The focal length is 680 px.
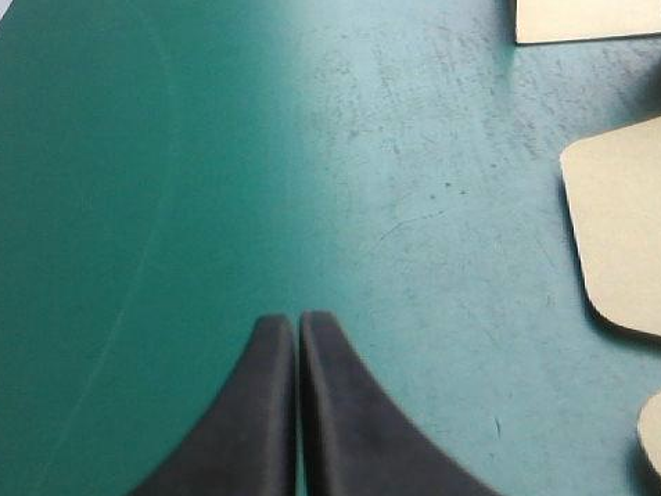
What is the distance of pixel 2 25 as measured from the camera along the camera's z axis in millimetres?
646

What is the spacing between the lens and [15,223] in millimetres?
429

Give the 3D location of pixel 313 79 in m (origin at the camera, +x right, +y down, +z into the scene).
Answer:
(-0.012, -0.125, 0.499)

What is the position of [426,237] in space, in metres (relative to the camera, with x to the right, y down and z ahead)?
(0.051, -0.006, 0.373)

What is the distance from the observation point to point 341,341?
10.7 cm

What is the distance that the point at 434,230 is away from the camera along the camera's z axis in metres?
0.375

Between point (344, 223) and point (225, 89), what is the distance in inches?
7.18

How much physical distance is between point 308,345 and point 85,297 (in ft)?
0.990

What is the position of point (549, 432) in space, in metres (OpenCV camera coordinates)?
(0.087, 0.073, 0.290)

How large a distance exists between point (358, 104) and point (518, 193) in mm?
136

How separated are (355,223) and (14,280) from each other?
0.655 feet

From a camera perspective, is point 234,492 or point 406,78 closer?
point 234,492

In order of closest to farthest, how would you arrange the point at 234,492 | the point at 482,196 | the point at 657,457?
the point at 234,492
the point at 657,457
the point at 482,196

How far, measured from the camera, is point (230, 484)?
0.072 meters

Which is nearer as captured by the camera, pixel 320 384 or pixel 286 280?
pixel 320 384

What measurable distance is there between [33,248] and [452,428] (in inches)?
10.47

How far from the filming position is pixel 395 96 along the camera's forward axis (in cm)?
46.9

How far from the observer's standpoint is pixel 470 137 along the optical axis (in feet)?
1.400

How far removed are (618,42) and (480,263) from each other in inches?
8.95

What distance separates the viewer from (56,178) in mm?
456

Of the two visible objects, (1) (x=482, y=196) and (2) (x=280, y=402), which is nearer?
(2) (x=280, y=402)

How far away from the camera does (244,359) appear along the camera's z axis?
0.329ft

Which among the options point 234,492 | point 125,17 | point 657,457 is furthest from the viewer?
point 125,17
